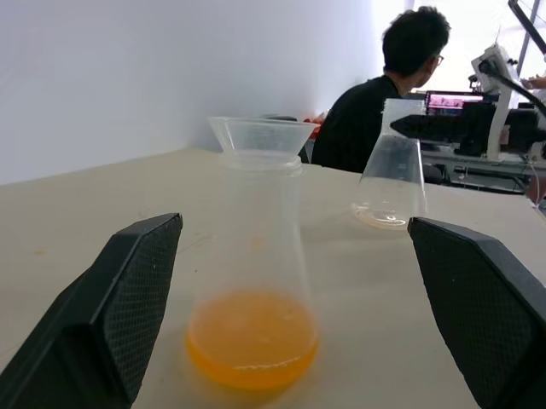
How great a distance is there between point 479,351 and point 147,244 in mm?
74

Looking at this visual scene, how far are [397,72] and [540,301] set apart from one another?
41.62 inches

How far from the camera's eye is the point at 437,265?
0.085 metres

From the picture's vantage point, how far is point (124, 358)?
0.064 m

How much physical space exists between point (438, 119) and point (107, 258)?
0.389 metres

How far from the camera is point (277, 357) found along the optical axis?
216 mm

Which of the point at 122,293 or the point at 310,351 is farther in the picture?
the point at 310,351

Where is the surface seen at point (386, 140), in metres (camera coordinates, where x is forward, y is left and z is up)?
(0.422, -0.143, 0.084)

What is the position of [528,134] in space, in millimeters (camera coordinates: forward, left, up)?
(327, -252, 72)

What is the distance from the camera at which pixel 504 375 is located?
62 millimetres

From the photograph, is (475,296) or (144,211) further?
(144,211)

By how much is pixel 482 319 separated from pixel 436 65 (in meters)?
1.103

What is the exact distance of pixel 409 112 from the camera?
1.296 ft

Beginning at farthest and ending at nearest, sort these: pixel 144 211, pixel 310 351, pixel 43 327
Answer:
pixel 144 211 → pixel 310 351 → pixel 43 327

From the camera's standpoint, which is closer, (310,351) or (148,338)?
(148,338)

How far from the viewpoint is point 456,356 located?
2.99 inches

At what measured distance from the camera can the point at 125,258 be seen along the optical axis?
6.6 cm

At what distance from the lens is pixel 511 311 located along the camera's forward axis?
0.061 metres

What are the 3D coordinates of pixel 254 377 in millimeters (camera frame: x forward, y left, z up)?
(206, 11, -106)

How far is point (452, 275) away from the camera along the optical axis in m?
0.078

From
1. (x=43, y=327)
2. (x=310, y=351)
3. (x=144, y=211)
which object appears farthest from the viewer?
(x=144, y=211)

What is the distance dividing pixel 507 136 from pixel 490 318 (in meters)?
0.343
